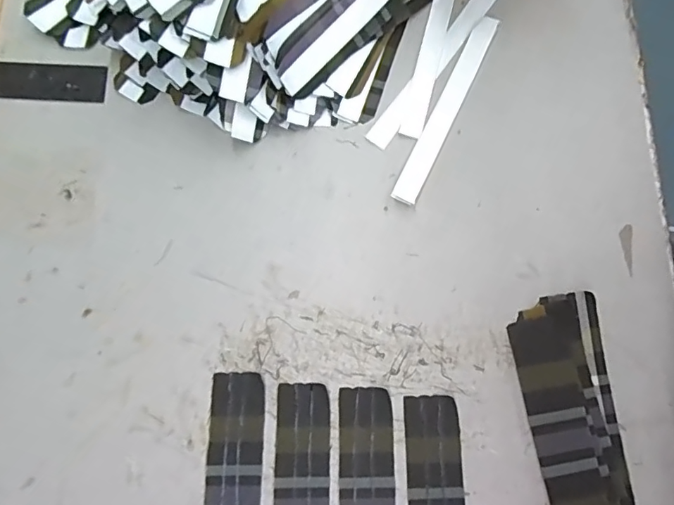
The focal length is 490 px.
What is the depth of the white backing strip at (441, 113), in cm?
33.0
